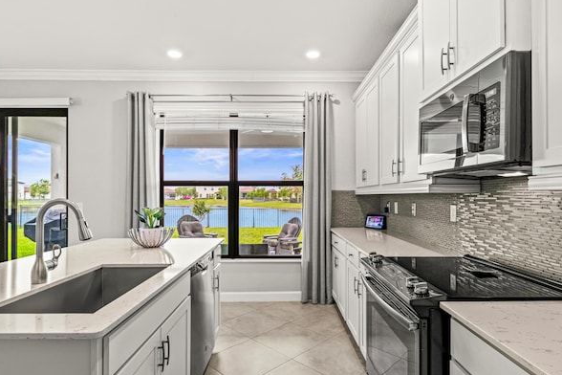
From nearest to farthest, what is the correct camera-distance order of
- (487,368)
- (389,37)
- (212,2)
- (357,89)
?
(487,368), (212,2), (389,37), (357,89)

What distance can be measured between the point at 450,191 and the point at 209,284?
65.8 inches

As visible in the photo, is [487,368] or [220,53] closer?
[487,368]

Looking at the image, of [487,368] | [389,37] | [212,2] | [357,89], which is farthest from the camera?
[357,89]

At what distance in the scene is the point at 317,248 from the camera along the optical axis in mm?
4170

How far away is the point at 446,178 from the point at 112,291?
1931 millimetres

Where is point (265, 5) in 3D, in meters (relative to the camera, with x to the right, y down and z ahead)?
(-0.12, -1.33, 2.75)

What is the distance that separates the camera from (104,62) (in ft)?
13.0

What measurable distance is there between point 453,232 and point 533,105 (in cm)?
148

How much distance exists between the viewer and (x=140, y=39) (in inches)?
133

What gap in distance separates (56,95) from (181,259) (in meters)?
3.26

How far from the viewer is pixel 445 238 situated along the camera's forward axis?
262 cm

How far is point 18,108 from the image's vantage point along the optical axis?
4302 millimetres

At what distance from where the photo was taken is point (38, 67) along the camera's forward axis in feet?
13.6

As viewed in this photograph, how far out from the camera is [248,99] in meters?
4.31

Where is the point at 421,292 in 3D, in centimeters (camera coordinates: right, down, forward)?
(53, 40, 143)

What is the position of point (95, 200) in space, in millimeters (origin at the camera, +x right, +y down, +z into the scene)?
(-2089, 144, 4277)

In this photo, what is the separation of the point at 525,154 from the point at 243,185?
135 inches

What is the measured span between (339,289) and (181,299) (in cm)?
203

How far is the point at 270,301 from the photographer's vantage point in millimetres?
4279

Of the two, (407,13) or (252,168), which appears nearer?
(407,13)

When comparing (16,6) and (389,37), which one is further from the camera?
(389,37)

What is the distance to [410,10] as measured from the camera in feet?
9.25
